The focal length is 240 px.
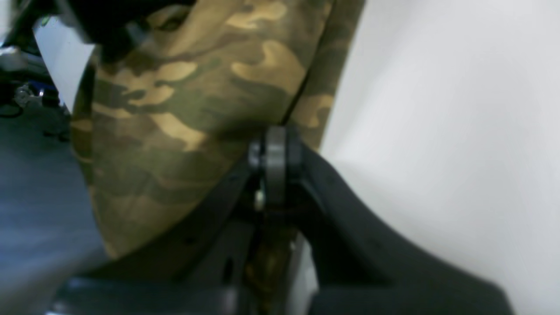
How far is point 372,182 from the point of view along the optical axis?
0.125 metres

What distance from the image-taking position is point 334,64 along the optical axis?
14.0cm

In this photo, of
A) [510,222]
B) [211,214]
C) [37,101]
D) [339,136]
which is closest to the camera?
[211,214]

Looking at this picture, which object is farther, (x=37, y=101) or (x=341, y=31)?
(x=37, y=101)

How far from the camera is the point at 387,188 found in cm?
12.0

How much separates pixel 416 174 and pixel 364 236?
7.1 cm

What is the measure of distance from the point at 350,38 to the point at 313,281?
0.140 m

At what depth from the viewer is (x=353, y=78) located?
0.135 m

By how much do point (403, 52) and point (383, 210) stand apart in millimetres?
81

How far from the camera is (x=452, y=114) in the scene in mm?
109

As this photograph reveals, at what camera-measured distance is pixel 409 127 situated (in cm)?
11.8

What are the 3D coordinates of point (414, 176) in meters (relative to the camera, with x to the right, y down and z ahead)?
(0.064, 0.009, 0.115)

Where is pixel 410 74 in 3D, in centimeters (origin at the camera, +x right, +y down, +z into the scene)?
(6.5, -4.2, 11.9)

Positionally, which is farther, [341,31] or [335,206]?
[341,31]

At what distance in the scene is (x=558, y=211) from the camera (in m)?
0.087

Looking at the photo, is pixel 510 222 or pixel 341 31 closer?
pixel 510 222

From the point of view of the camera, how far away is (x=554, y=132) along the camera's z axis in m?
0.090

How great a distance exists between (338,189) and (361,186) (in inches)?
2.16

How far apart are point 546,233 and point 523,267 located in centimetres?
1.5

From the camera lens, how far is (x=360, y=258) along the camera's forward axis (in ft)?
0.179

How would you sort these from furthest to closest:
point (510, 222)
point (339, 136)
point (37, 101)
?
point (37, 101) → point (339, 136) → point (510, 222)

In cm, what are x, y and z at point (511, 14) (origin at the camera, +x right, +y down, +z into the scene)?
(9.8, -6.1, 10.0)

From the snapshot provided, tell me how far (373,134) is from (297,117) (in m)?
0.045
